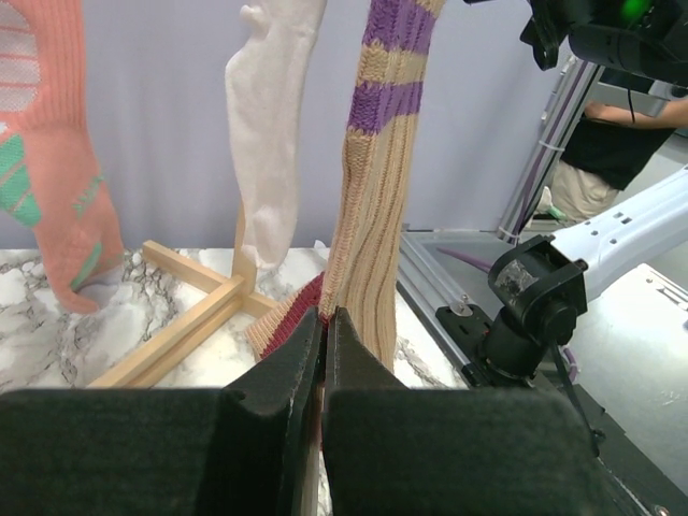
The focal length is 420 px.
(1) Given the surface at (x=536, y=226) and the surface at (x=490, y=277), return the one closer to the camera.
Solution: the surface at (x=490, y=277)
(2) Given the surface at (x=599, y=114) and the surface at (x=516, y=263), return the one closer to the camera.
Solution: the surface at (x=516, y=263)
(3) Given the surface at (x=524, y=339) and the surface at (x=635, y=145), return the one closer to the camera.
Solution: the surface at (x=524, y=339)
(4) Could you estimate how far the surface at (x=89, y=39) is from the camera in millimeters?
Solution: 417 mm
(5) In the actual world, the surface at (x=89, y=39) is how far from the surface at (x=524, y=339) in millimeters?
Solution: 533 mm
